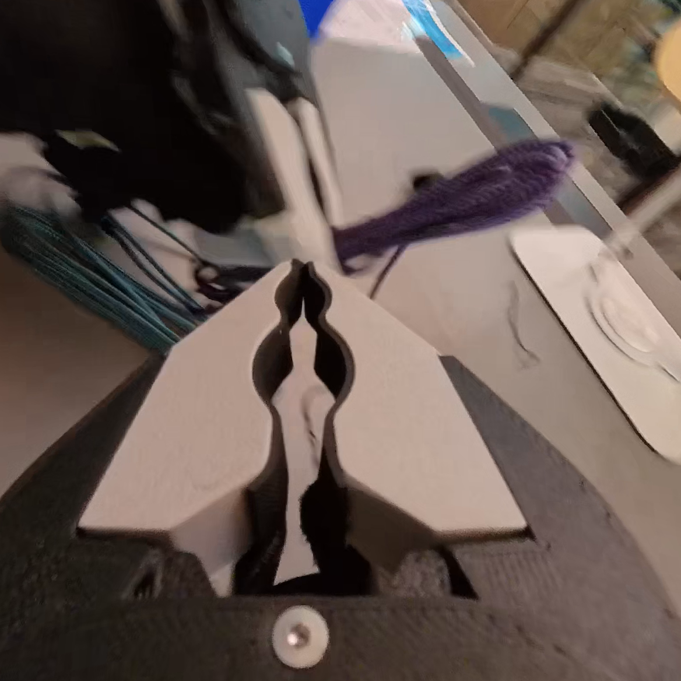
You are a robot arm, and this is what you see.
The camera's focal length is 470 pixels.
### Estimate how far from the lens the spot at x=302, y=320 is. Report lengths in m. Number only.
0.288

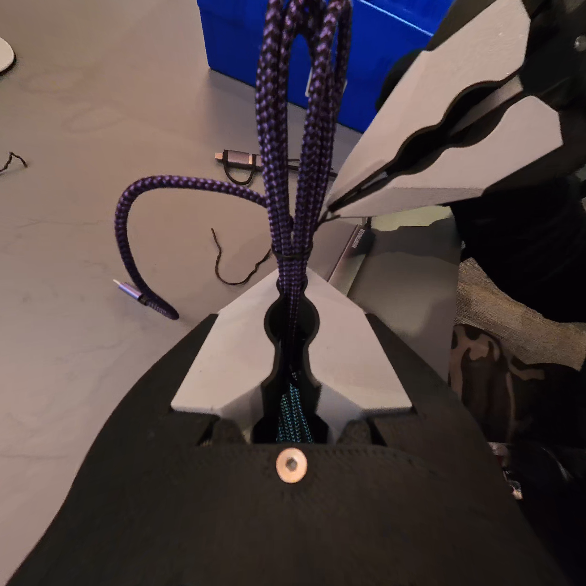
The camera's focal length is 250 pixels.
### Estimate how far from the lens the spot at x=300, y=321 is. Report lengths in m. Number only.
0.110

